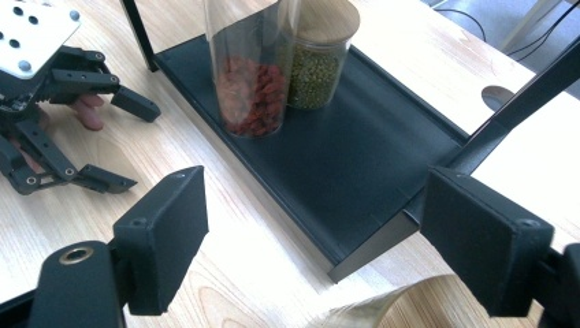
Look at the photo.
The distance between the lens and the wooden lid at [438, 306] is 8.5 cm.
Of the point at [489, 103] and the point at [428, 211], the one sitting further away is the point at [489, 103].
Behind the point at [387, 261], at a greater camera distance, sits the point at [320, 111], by 6.1 cm.
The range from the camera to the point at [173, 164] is 27.4 cm.
